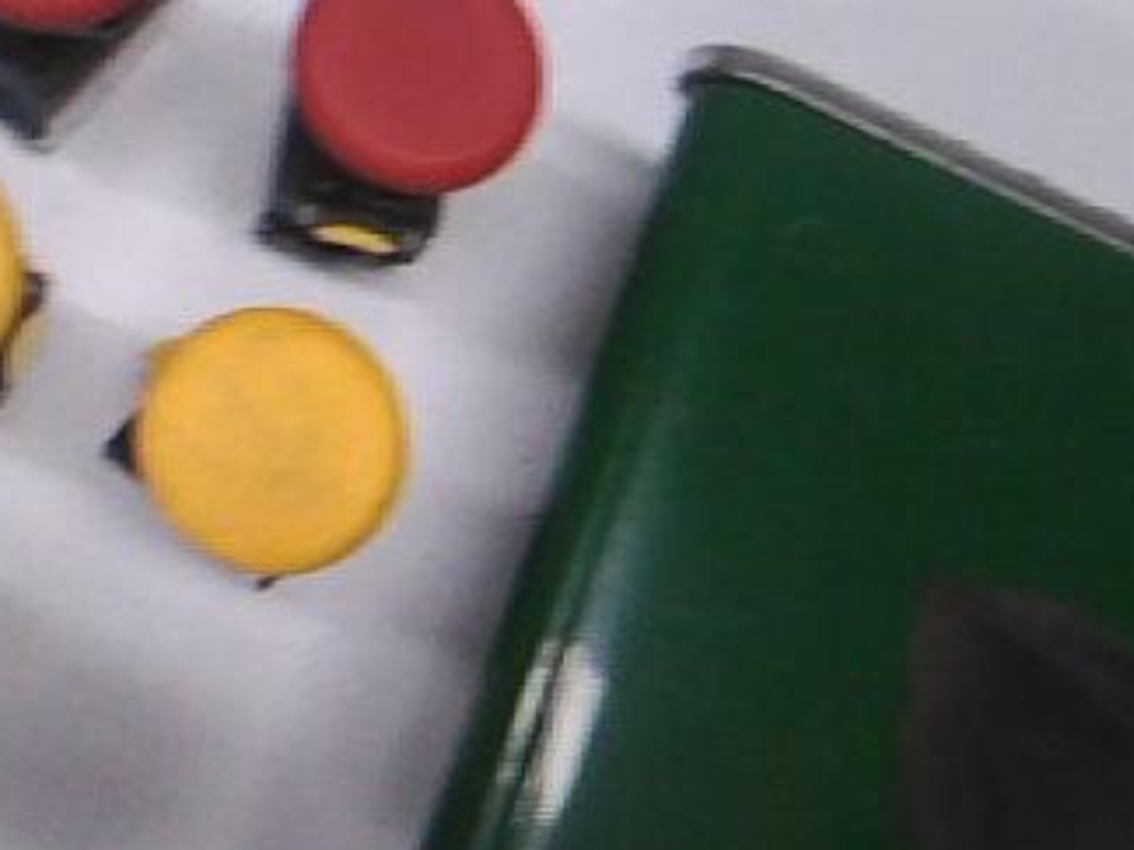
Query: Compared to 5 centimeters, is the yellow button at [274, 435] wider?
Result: no
